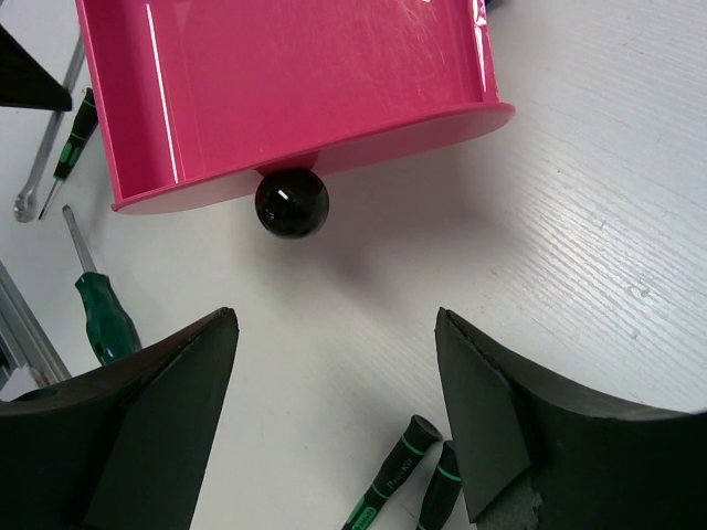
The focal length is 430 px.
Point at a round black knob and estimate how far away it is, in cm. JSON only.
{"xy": [291, 195], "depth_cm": 16.6}
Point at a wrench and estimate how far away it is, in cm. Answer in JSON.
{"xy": [25, 203], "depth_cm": 46.0}
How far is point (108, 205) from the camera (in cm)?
40.6
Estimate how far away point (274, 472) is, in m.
0.292
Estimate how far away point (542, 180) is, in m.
0.246
